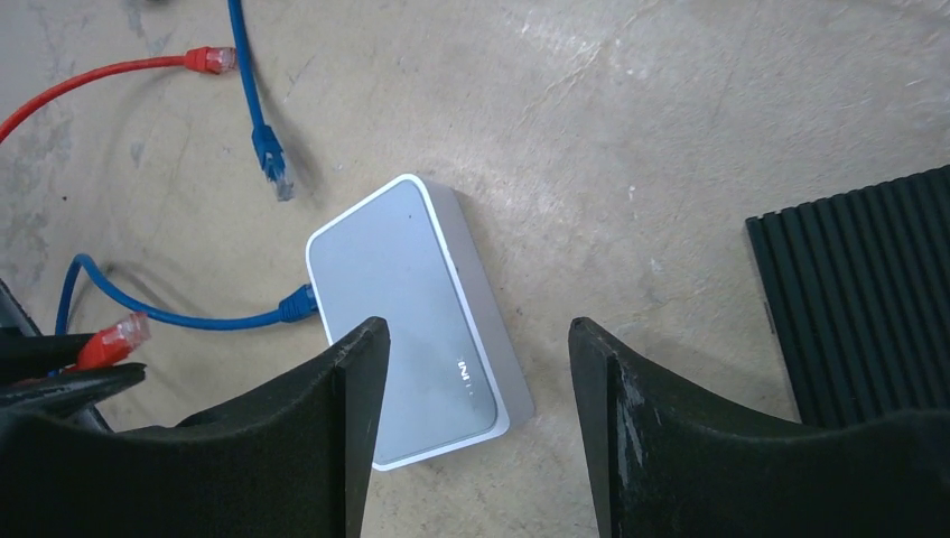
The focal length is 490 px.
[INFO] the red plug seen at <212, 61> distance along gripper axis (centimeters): 19.2
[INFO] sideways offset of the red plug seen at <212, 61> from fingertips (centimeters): left by 15.1
